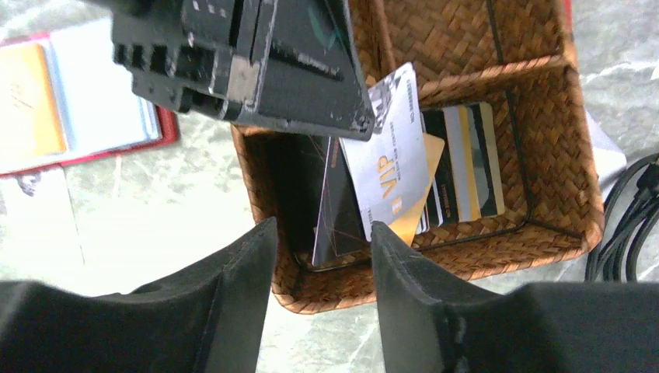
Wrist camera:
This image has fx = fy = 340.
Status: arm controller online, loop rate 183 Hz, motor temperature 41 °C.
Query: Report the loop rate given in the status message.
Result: The loop rate is 183 Hz.
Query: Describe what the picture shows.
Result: Seen from above, a black gripper hovers over a brown woven basket with cards in it, on a pale marbled surface with black cables on the right and a blurry red-edged item with white and orange parts at the upper left.
Query: Estimate, in the real 3D scene, the distance from the basket located at (575, 210) to pixel (326, 50).
Result: 0.181 m
Query: What's the depth to pixel (183, 136)?
Result: 0.270 m
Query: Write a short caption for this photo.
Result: A robotic gripper reaches over a woven container holding assorted cards.
Query: Pixel (227, 318) or the white-grey VIP card located at (392, 151): which one is farther away from the camera?
Result: the white-grey VIP card located at (392, 151)
Query: I want to know how far the basket located at (575, 210) is from the camera.
Result: 0.203 m
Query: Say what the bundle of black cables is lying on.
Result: The black cables are lying on a pale, marbled surface.
